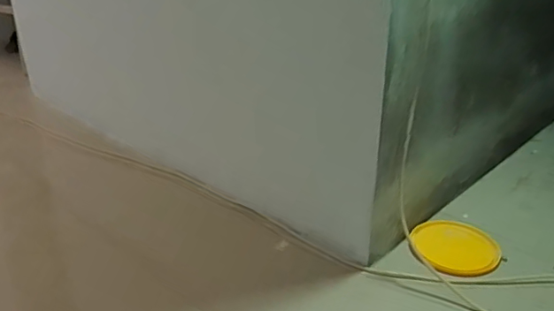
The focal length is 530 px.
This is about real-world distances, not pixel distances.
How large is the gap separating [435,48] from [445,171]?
1.231 ft

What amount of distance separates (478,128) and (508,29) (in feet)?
0.874

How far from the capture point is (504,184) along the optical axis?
1.494 m

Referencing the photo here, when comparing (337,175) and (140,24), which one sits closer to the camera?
(337,175)

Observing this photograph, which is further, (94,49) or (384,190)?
(94,49)

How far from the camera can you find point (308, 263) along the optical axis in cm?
118.0

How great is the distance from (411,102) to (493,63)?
447 millimetres

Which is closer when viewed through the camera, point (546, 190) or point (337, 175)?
point (337, 175)

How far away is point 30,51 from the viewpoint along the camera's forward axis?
91.14 inches

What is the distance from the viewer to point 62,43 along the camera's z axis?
2262 millimetres

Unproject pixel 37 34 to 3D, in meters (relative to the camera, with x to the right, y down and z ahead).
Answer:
(-1.050, -0.530, 2.303)

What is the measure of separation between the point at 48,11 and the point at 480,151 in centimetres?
187.5

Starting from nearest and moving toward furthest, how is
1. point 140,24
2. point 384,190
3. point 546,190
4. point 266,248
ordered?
1. point 384,190
2. point 266,248
3. point 546,190
4. point 140,24

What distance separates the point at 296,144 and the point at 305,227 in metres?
0.227

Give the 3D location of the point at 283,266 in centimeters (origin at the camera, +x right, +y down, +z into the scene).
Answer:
(1.5, 24.7, 116.8)

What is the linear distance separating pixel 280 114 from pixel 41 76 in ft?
4.490

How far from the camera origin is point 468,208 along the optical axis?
4.613ft

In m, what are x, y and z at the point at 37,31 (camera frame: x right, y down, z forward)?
(-1.052, -0.546, 2.307)

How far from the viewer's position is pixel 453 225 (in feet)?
4.101

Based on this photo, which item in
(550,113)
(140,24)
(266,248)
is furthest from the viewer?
(140,24)

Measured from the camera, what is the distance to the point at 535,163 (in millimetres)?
1644

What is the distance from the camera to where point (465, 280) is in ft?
3.475

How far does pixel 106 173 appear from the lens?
239.1 centimetres
